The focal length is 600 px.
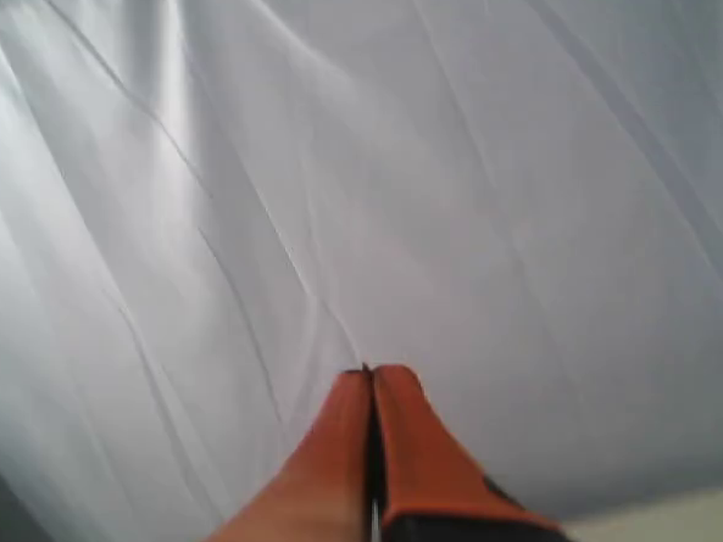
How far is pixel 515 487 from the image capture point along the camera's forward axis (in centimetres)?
64.1

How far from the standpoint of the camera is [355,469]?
0.082 meters

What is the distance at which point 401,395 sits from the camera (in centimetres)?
10.4

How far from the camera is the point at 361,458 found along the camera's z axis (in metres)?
0.086

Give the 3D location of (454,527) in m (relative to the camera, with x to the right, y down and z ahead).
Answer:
(0.010, 0.028, 0.067)

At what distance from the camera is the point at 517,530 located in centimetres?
6.6

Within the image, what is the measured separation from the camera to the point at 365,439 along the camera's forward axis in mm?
93

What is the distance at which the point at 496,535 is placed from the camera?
6.5 cm

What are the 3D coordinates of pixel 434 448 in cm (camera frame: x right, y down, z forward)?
(1.0, 2.5, 8.6)

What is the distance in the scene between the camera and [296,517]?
0.232ft

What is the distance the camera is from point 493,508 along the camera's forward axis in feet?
0.232
